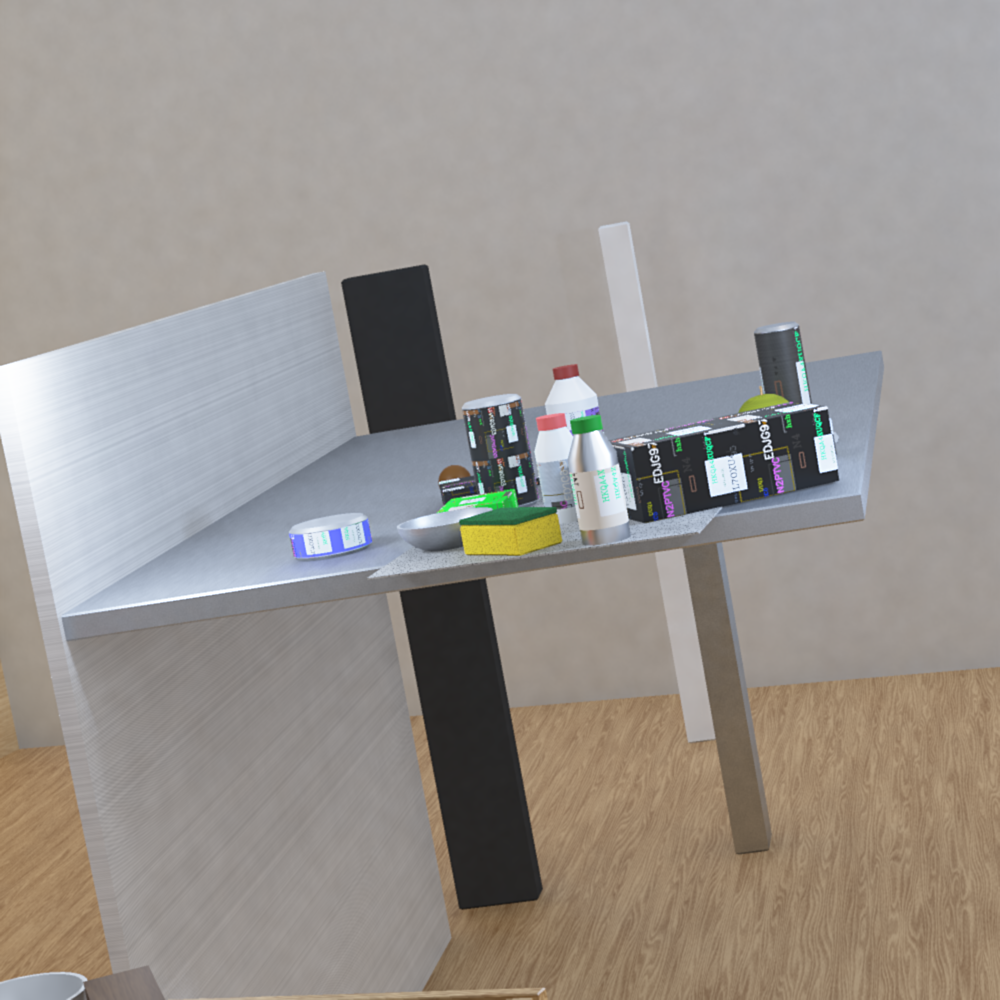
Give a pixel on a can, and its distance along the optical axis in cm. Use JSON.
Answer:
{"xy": [330, 537], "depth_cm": 264.6}

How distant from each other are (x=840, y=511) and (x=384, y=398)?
5.669ft

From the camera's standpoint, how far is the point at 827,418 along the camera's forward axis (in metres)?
2.524

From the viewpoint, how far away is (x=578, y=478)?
239.9 cm

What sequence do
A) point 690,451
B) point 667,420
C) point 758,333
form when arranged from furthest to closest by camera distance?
point 667,420 → point 758,333 → point 690,451

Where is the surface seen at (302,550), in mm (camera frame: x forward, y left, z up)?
(2660, 208, -53)

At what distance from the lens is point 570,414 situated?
2.937m

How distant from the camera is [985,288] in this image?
510.7 centimetres

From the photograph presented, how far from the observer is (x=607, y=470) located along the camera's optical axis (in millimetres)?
2395

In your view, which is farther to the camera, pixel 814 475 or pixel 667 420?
pixel 667 420

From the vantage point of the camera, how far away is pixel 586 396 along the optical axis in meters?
2.943

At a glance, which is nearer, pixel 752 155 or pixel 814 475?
pixel 814 475

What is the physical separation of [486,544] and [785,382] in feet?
1.953

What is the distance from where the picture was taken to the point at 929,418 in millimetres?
5204

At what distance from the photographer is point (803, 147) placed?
17.061ft

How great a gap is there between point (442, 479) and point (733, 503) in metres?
0.529

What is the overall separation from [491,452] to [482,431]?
0.025 metres

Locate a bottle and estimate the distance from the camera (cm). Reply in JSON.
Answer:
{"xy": [596, 484], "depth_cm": 239.4}

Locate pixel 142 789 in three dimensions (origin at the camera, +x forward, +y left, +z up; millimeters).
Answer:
(2757, 390, -316)
